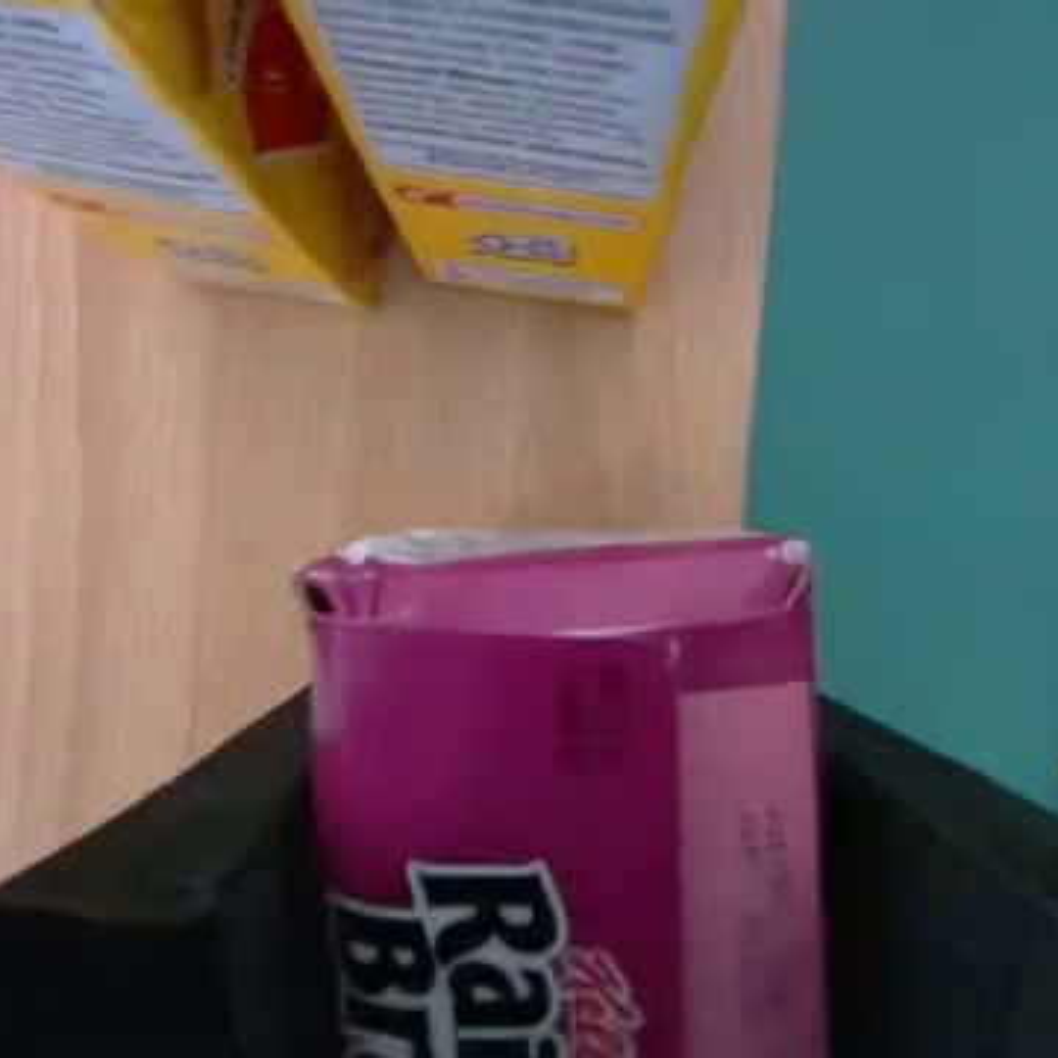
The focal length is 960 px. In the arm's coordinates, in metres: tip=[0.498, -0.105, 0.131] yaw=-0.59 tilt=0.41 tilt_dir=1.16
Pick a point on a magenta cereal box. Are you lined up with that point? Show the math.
Magenta cereal box: at (548, 794)
Going straight down, the gripper lands at: (555, 704)
Gap right in the image ≈ -0.001 m
Gap up in the image ≈ -0.002 m
Image right, in the arm's axes = (cos(yaw), sin(yaw)) = (cos(-0.59), sin(-0.59)) = (0.831, -0.556)
Image up, in the arm's axes = (-sin(yaw), cos(yaw)) = (0.556, 0.831)
Move = gap right × image right + gap up × image up = -0.001 × (0.831, -0.556) + (-0.002) × (0.556, 0.831) = (-0.002, -0.001) m
Target = tip + move = (0.498, -0.105) + (-0.002, -0.001) = (0.496, -0.106) m
Distance to move = √((-0.002)² + (-0.001)²) = 0.002 m
Lined up (within 0.02 m)? 0.002 < 0.02, so yes
